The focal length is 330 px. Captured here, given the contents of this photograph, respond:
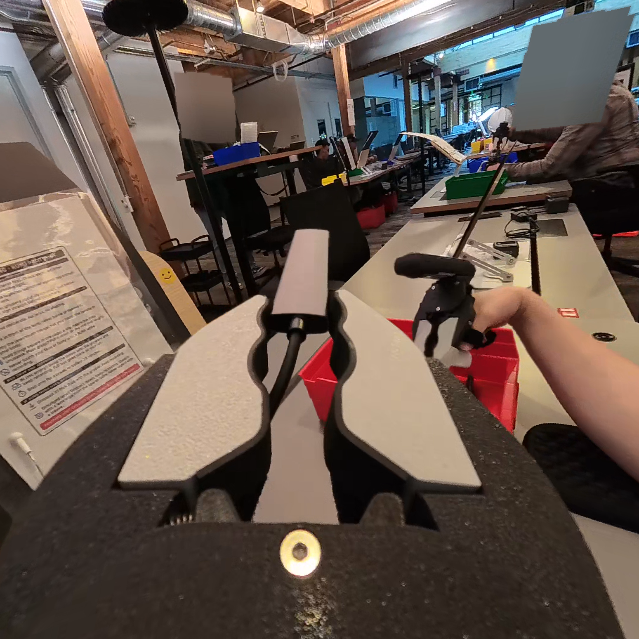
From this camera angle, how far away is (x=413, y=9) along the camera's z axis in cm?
467.0

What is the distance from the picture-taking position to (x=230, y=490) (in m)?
0.07

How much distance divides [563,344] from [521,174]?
75.77 inches

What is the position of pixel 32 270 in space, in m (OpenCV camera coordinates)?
(-0.321, -0.055, 0.355)

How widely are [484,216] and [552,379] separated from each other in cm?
148.5

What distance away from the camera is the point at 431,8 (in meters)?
4.92

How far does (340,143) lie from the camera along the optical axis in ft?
11.25

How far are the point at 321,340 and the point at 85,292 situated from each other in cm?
53.0

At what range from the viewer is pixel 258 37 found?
4.29m

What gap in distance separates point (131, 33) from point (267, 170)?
1093mm

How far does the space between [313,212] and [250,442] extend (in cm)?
165.4

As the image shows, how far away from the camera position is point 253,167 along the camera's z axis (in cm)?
244.0

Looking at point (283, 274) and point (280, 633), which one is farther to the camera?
point (283, 274)

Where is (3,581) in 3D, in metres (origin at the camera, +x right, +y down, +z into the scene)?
(-0.047, 0.039, 0.047)

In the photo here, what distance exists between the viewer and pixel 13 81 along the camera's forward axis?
117.13 inches

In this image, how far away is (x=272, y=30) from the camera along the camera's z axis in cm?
450.8

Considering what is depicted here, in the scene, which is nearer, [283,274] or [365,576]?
[365,576]

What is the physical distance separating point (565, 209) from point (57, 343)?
1.87 metres

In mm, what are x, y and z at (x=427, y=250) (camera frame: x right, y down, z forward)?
(444, -288, 1410)

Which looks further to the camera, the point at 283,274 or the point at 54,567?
the point at 283,274

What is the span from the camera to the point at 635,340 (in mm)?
631
